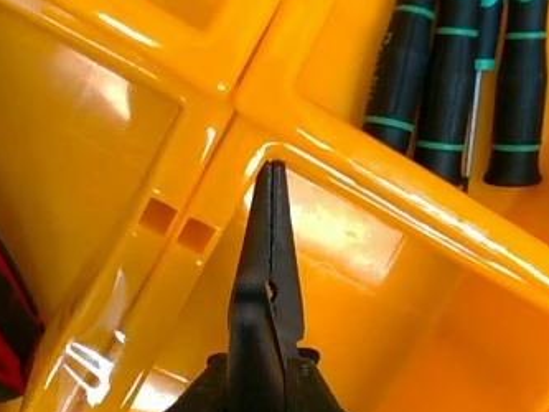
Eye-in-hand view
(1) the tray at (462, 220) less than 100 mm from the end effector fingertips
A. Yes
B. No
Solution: A
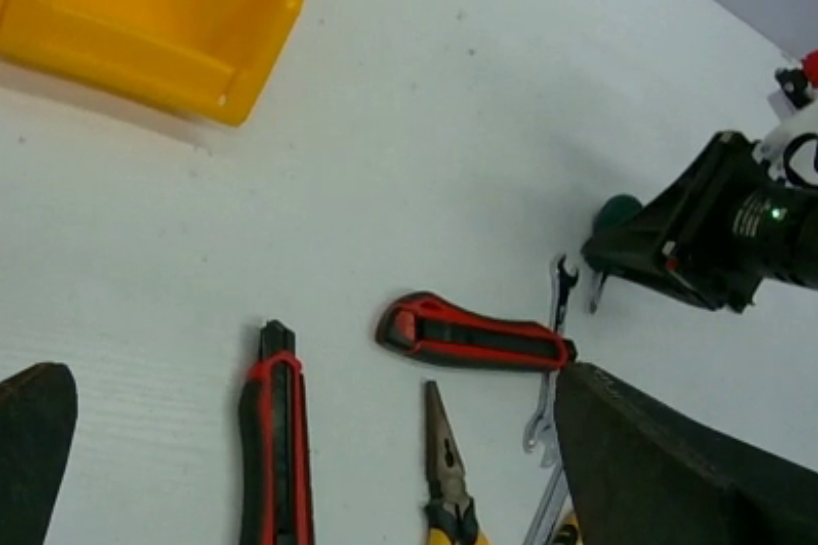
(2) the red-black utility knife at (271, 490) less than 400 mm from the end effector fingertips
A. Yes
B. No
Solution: A
